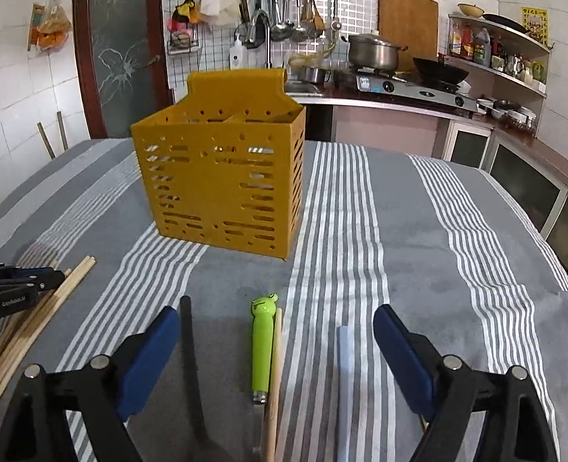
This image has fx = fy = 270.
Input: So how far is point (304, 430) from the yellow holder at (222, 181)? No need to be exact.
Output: Straight line: 0.20 metres.
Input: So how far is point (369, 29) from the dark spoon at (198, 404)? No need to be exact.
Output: Straight line: 1.73 metres.
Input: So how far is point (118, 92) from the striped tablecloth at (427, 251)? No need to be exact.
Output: Straight line: 1.78 metres.
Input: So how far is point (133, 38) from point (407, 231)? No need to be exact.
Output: Straight line: 1.70 metres.
